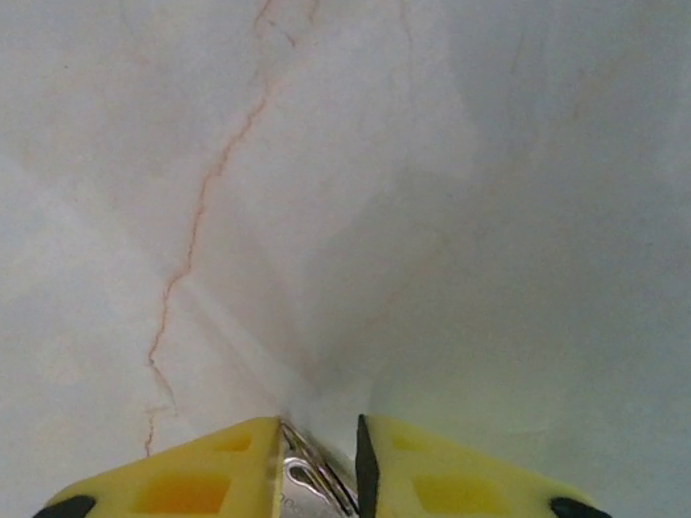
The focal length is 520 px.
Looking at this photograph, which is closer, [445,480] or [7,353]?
[445,480]

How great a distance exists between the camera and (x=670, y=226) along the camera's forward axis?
0.229 feet

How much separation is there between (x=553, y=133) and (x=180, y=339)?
7.8cm

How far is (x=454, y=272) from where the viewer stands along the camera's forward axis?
8.1 cm

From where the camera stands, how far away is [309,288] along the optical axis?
0.091 meters

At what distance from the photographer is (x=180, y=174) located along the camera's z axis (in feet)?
0.297

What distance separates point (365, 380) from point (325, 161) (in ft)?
0.131

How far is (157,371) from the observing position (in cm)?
11.0

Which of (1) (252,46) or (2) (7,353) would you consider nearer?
(1) (252,46)

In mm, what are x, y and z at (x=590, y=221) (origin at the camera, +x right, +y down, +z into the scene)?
(34, -5, 73)

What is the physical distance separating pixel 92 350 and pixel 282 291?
0.053 m

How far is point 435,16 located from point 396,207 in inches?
1.07

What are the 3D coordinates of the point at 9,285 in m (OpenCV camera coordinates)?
(-0.079, 0.006, 0.116)

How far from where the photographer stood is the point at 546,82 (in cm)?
6.8

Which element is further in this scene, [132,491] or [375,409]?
[375,409]

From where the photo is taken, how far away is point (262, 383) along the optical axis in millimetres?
102

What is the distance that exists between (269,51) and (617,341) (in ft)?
0.221

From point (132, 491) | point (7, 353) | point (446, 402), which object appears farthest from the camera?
point (7, 353)

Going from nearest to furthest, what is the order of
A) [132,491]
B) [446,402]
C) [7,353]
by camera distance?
[132,491], [446,402], [7,353]

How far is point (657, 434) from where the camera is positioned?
81 mm

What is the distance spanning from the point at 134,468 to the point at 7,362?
0.081m

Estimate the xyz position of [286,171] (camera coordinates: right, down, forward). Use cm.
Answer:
(-1.0, -1.4, 8.4)

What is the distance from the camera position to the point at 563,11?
0.213 ft
